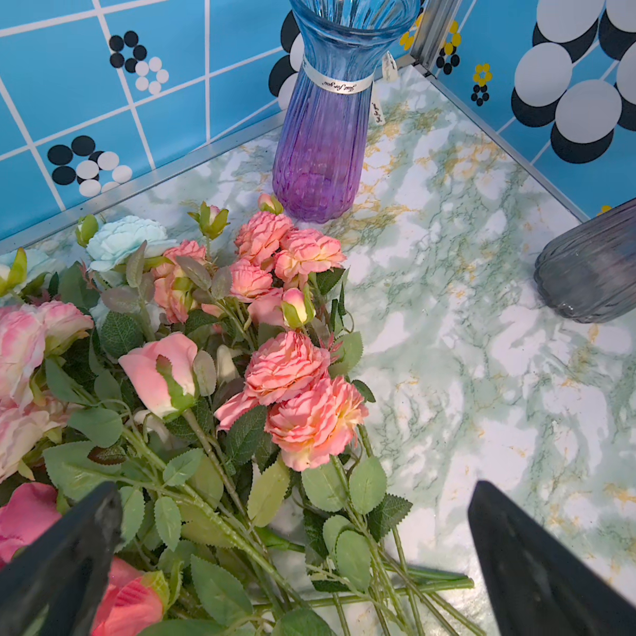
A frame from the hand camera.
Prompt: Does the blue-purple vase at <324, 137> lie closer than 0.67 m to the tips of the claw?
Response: yes

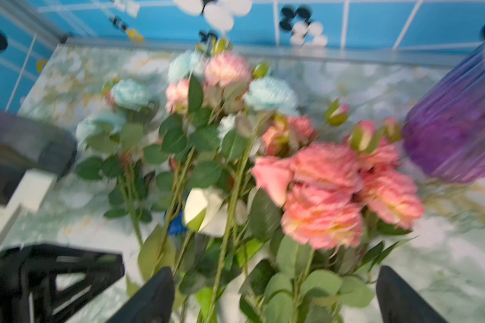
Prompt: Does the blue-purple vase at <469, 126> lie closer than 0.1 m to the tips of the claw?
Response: no

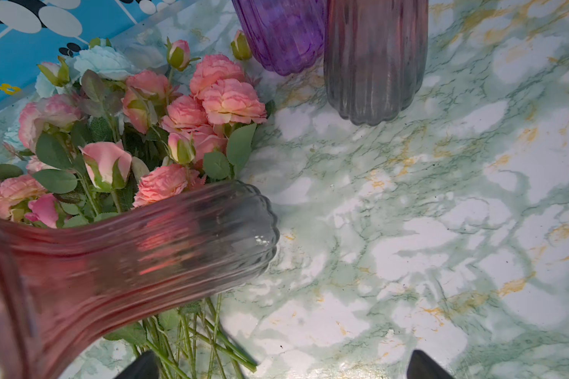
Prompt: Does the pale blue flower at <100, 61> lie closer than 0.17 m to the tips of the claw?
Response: no

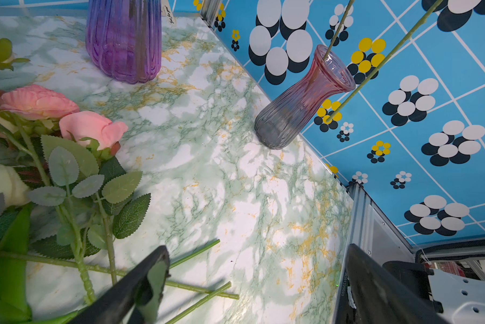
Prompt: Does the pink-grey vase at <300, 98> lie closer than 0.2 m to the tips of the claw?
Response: no

